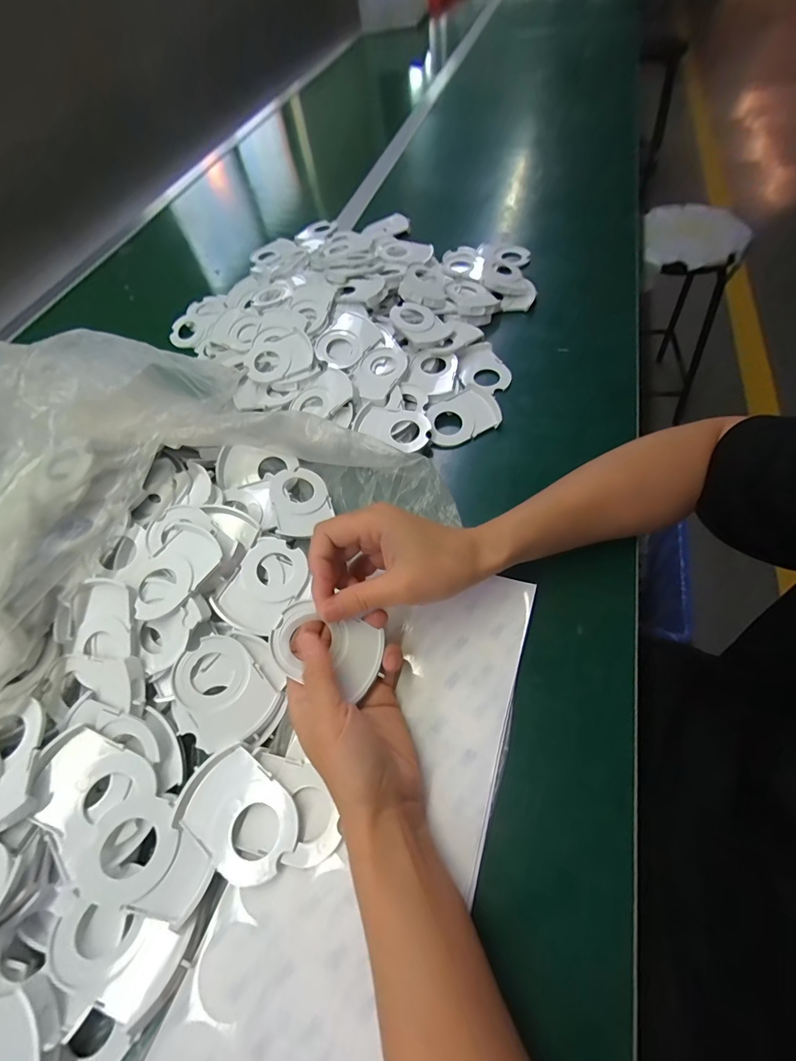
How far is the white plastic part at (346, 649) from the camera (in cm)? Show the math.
Opposite edges: (273, 630), (380, 672)
Actual span ≈ 7.7 cm
Span in the image = √((380 − 273)² + (672 − 630)²) = 115 px
Focal length ≈ 410 px
Distance = focal length × actual span / span in the image = 410 × 7.7 / 115 = 27.5 cm
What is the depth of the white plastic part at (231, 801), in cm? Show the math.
Opposite edges: (190, 781), (277, 870)
Actual span ≈ 8.1 cm
Span in the image = √((277 − 190)² + (870 − 781)²) = 124 px
Distance = focal length × actual span / span in the image = 410 × 8.1 / 124 = 26.8 cm
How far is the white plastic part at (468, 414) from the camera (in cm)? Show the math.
Opposite edges: (430, 436), (499, 405)
Actual span ≈ 7.9 cm
Span in the image = √((499 − 430)² + (436 − 405)²) = 76 px
Distance = focal length × actual span / span in the image = 410 × 7.9 / 76 = 42.6 cm
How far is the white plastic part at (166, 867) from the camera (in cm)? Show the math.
Opposite edges: (94, 829), (209, 884)
Actual span ≈ 7.9 cm
Span in the image = √((209 − 94)² + (884 − 829)²) = 127 px
Distance = focal length × actual span / span in the image = 410 × 7.9 / 127 = 25.5 cm
